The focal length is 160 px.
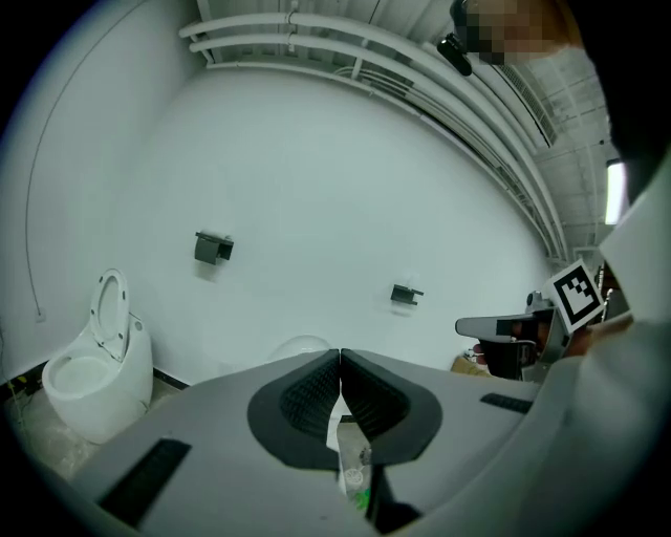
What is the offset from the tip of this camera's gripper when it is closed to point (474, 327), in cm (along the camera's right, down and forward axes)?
(15.6, 1.6, 3.9)

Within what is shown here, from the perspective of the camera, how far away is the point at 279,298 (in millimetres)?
815

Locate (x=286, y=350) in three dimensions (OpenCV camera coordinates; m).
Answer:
(-0.192, 0.305, 0.546)

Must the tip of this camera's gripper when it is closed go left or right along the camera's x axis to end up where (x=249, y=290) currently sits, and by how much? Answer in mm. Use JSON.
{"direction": "left", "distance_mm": 480}

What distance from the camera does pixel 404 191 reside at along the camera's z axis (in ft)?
3.113

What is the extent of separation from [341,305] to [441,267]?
78.5cm

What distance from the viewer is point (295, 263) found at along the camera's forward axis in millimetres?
825

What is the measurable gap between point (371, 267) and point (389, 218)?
330mm

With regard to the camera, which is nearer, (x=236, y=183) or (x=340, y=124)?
(x=236, y=183)

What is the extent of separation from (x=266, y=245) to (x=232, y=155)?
1.987 feet

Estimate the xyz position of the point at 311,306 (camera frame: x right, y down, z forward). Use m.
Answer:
(-0.142, 0.203, 0.854)

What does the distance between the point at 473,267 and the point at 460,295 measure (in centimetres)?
28.0

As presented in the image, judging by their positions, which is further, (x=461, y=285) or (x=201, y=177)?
(x=461, y=285)

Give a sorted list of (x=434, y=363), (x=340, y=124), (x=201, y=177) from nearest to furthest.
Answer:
1. (x=201, y=177)
2. (x=340, y=124)
3. (x=434, y=363)

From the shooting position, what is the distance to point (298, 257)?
828 millimetres

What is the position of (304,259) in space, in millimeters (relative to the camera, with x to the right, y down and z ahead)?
(-177, -56, 835)

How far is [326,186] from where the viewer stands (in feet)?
2.759

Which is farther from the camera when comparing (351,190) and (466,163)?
(466,163)

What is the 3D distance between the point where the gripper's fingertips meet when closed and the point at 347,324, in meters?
0.837

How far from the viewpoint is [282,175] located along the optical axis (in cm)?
78.5

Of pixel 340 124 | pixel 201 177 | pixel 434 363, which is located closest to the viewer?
pixel 201 177

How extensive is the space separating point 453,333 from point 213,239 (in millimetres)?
1757

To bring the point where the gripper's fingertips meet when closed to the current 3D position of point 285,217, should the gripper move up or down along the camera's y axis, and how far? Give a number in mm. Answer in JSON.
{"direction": "up", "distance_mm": 334}

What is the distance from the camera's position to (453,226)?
105.5 cm

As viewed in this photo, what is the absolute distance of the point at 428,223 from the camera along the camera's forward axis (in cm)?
99.8

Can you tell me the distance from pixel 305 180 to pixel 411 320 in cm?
110.2

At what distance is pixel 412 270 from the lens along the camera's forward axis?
982 mm
